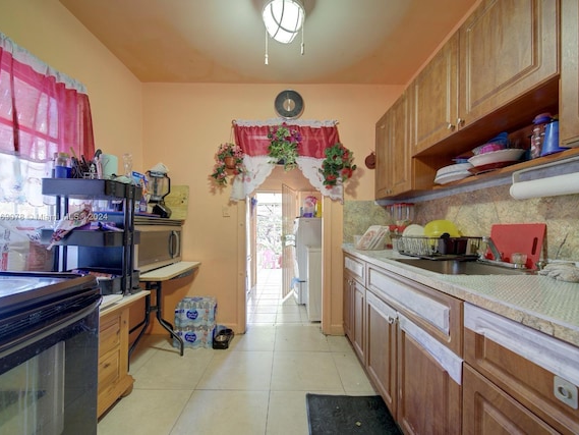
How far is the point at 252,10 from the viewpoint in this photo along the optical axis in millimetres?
1601

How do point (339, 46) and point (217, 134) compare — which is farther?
point (217, 134)

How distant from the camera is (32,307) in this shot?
65 centimetres

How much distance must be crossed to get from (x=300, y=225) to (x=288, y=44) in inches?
74.8

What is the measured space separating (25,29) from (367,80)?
244 cm

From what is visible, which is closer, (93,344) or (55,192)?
(93,344)

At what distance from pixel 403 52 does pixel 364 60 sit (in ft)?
1.01

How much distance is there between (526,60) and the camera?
0.86m

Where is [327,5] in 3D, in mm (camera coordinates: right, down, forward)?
(250, -1349, 1529)

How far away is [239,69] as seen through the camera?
2.24 metres

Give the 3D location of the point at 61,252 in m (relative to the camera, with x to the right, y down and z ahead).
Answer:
(-1.33, 0.20, 1.51)

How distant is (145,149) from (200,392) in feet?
7.27

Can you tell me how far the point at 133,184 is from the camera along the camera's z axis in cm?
154

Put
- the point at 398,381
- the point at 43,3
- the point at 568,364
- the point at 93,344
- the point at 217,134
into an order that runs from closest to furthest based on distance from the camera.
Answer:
the point at 568,364 < the point at 93,344 < the point at 398,381 < the point at 43,3 < the point at 217,134

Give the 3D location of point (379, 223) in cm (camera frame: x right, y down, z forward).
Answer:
(93, 6, 242)

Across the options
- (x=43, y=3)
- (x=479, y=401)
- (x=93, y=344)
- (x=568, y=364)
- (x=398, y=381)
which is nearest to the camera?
(x=568, y=364)

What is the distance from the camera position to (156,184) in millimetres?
2334

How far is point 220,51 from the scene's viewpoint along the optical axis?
2.01 metres

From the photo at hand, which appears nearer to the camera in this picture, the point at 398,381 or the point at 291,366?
the point at 398,381

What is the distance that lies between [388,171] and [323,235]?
87 centimetres

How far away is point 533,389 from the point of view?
0.55 m

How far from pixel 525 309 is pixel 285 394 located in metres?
1.50

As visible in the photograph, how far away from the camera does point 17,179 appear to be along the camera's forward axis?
1336 millimetres
